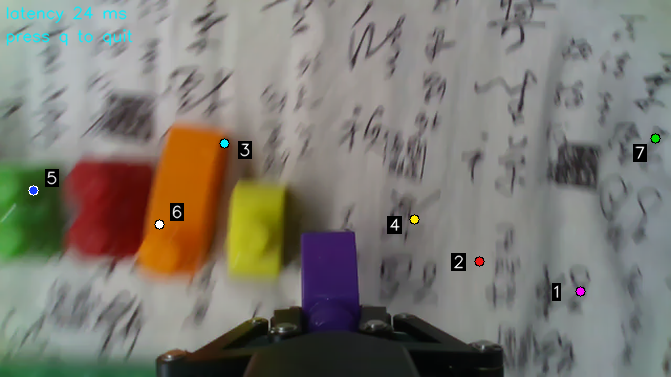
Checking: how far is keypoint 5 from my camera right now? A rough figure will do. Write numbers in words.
Eleven inches.
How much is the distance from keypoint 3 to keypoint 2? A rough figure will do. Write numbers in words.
Seven inches.
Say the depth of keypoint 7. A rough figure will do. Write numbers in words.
Thirteen inches.
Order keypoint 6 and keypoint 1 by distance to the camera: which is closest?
Keypoint 6.
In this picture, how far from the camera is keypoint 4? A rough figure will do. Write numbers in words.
Thirteen inches.
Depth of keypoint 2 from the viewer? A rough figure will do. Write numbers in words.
Thirteen inches.
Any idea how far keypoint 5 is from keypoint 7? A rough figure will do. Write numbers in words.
Sixteen inches.
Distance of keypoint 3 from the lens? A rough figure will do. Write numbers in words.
Twelve inches.
